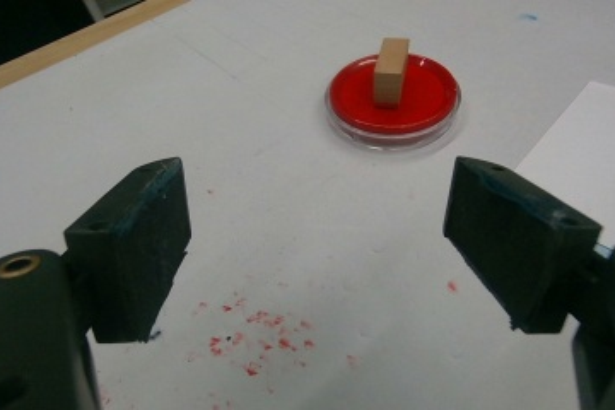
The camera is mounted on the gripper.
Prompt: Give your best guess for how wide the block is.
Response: 1.6 cm

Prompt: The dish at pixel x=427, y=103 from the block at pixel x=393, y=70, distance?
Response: 3.2 cm

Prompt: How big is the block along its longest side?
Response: 4.2 cm

